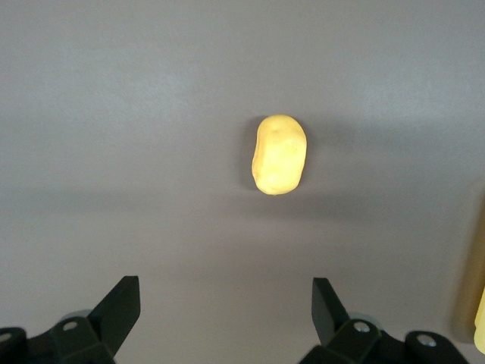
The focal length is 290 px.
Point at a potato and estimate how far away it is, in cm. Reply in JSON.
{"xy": [280, 153], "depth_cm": 31.2}
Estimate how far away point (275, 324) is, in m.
0.407
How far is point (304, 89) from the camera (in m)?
0.337
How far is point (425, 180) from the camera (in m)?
0.363
